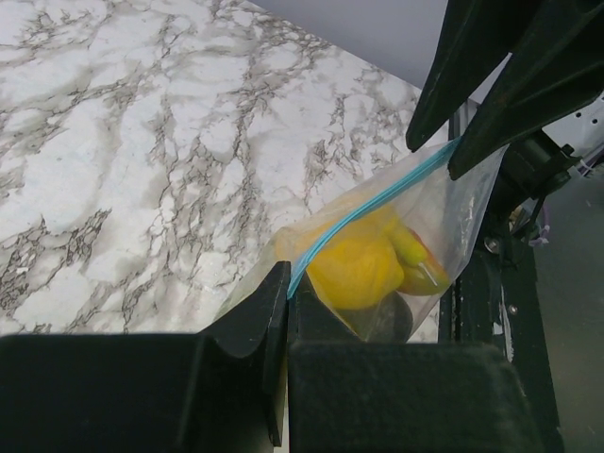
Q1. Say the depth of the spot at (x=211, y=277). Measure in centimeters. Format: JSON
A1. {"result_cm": 36.5}

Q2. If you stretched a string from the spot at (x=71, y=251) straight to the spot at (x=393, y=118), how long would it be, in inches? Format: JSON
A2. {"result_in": 20.9}

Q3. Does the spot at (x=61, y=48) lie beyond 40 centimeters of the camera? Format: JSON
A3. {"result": true}

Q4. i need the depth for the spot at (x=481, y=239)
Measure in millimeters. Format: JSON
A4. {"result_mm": 531}

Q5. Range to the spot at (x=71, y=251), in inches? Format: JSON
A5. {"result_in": 13.1}

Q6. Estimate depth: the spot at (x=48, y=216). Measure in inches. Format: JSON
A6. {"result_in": 13.6}

